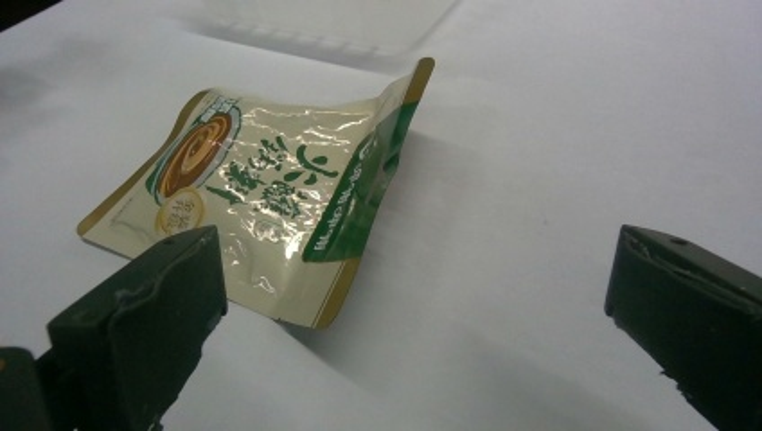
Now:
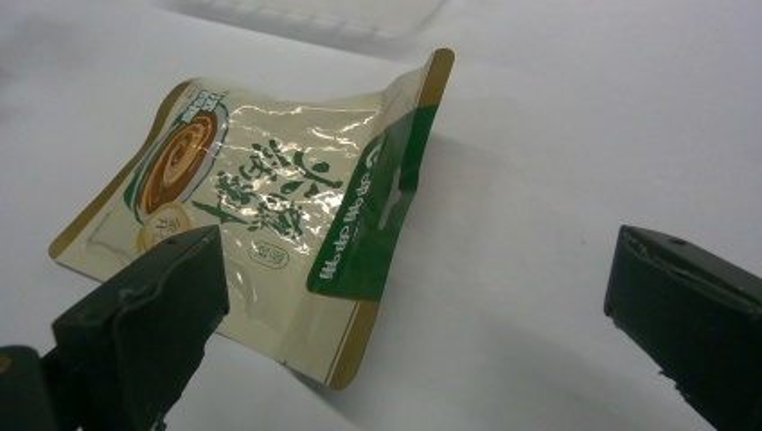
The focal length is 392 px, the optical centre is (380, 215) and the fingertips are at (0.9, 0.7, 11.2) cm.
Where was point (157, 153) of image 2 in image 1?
[176, 148]
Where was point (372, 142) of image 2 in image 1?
[366, 139]
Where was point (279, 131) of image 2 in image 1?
[285, 130]
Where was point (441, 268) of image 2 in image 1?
[419, 244]
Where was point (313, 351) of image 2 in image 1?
[304, 306]
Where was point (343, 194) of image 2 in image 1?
[338, 182]
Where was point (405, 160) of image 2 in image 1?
[389, 147]
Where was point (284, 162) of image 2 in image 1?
[288, 155]
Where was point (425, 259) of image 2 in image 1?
[404, 236]
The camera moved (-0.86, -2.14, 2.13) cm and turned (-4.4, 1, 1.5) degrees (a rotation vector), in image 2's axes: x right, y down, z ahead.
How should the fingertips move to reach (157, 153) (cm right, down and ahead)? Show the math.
In image 1: (176, 148)
Lens distortion: small
With the camera's turn undone = (176, 148) rotated by (4.4, -1, -1.5) degrees = (162, 121)
Shift in y = 121 - 153 = -32 px
Pixels from centre = 121 - 215 = -94 px
Depth = (focal length * move down - pixels from centre * move ahead) / shift = (392 * (-2.14) - (-94) * 2.13) / (-32) = (-838.88 - (-200.22)) / (-32) = -638.66 / (-32) = 20.0 cm
Right of the camera = (x - centre x) * depth / focal length = (157 - 380) * 20.0 / 392 = -11.4 cm
Down from the camera = (y - centre y) * depth / focal length = (153 - 215) * 20.0 / 392 = -3.2 cm
Offset = (right, down, depth) - fingertips = (-11.4, -3.2, 20.0) - (0.9, 0.7, 11.2) = (-12.3, -3.9, 8.8) cm
Between the fingers? no
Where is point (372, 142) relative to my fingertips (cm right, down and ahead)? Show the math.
In image 1: (366, 139)
Lens distortion: small
With the camera's turn undone = (366, 139) rotated by (4.4, -1, -1.5) degrees = (356, 108)
Shift in y = 108 - 142 = -34 px
Pixels from centre = 108 - 215 = -107 px
Depth = (focal length * move down - pixels from centre * move ahead) / shift = (392 * (-2.14) - (-107) * 2.13) / (-34) = (-838.88 - (-227.91)) / (-34) = -610.97 / (-34) = 18.0 cm
Right of the camera = (x - centre x) * depth / focal length = (372 - 380) * 18.0 / 392 = -0.4 cm
Down from the camera = (y - centre y) * depth / focal length = (142 - 215) * 18.0 / 392 = -3.4 cm
Offset = (right, down, depth) - fingertips = (-0.4, -3.4, 18.0) - (0.9, 0.7, 11.2) = (-1.3, -4.1, 6.8) cm
Between the fingers? no
